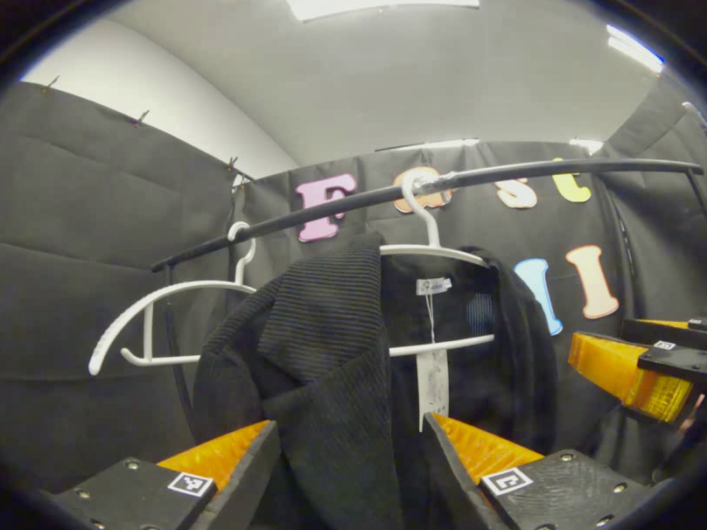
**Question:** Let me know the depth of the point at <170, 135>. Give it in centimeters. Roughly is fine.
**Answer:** Maybe 99 cm.

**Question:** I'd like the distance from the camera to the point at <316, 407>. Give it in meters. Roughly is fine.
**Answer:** Roughly 0.15 m from the viewpoint.

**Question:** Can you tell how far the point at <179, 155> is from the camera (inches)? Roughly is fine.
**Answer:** The point at <179, 155> sits about 41 in away.

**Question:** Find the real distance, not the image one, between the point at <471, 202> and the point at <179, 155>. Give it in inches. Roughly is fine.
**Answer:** Around 53 in, point to point.

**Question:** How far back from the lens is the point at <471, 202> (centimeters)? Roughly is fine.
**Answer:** 110 cm from the camera.

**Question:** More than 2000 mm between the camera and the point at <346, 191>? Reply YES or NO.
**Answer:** NO

